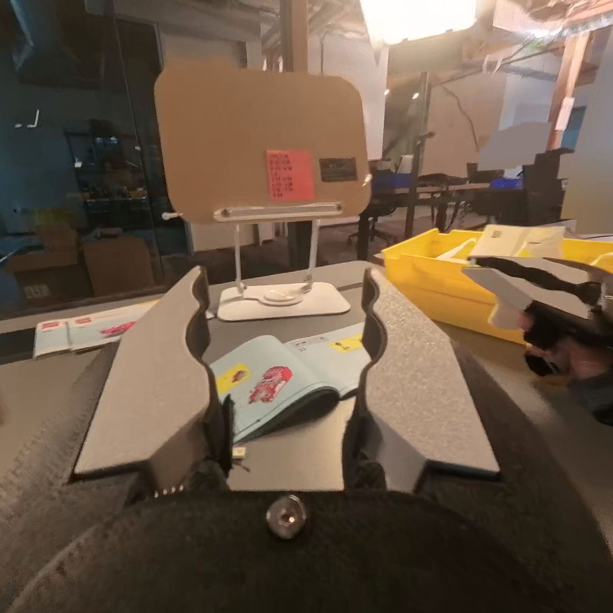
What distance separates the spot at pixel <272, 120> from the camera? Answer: 49.8 centimeters.
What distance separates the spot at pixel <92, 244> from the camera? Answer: 244.5 centimeters.
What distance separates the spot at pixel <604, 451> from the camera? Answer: 27.5 centimeters.
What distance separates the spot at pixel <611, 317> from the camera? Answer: 27.1 centimeters.
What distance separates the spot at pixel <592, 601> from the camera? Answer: 4.8 centimeters.
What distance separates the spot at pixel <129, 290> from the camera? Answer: 265.2 centimeters.
